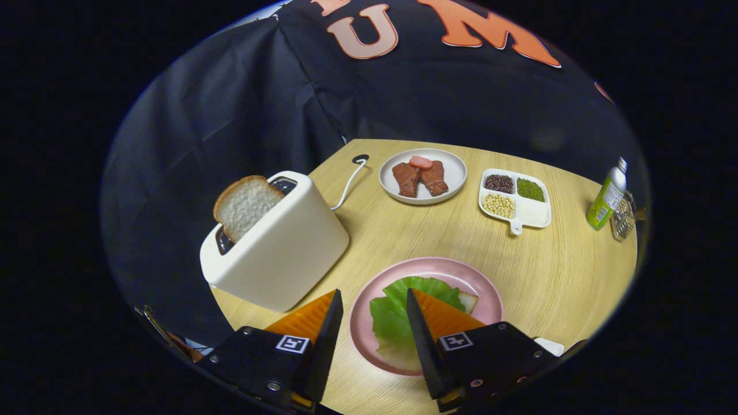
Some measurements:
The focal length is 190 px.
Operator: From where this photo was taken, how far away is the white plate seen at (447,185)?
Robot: 40.2 centimetres
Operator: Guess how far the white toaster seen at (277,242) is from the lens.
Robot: 21.3 centimetres
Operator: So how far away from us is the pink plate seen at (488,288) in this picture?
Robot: 20.5 centimetres
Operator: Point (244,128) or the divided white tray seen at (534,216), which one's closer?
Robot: the divided white tray seen at (534,216)
